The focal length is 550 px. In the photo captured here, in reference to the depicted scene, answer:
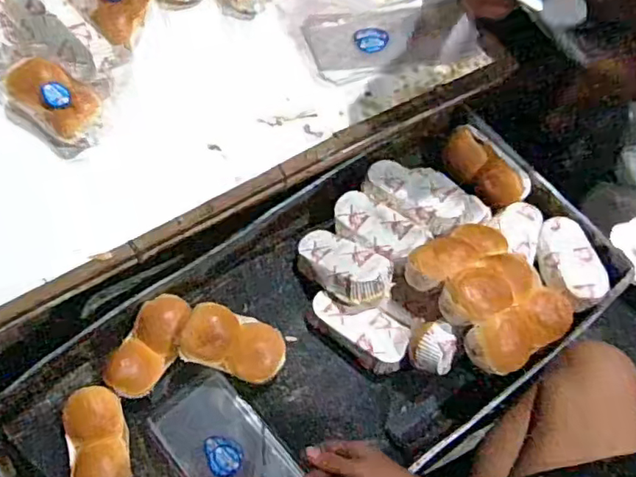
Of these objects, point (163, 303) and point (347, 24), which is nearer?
point (163, 303)

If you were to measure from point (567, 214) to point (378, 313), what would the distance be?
295 mm

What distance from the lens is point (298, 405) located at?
70.2 cm

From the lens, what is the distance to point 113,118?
736 millimetres

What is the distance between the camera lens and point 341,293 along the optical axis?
72.2 cm

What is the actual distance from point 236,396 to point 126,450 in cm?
15.4

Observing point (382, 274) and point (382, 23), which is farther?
point (382, 23)

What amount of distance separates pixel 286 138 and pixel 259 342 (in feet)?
0.883

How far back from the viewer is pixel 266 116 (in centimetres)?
76.9

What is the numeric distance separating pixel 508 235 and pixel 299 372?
340 mm

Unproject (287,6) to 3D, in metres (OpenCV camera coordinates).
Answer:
(-0.052, -0.329, 0.868)

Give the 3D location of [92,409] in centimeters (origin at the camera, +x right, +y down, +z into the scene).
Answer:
(-28.1, 21.2, 63.7)

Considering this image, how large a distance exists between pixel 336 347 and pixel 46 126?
18.80 inches

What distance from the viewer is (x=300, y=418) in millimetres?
693

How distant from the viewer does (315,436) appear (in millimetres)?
683

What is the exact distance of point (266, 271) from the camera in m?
0.794

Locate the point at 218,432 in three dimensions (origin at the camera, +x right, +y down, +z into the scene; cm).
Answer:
(-12.9, 25.0, 67.3)

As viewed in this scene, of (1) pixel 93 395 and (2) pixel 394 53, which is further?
(2) pixel 394 53

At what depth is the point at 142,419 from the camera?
0.675 m

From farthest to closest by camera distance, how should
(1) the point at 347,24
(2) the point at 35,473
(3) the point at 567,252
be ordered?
(1) the point at 347,24 → (3) the point at 567,252 → (2) the point at 35,473

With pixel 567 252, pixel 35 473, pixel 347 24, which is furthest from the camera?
pixel 347 24

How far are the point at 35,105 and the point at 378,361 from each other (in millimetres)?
549

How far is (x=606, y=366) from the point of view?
2.057ft
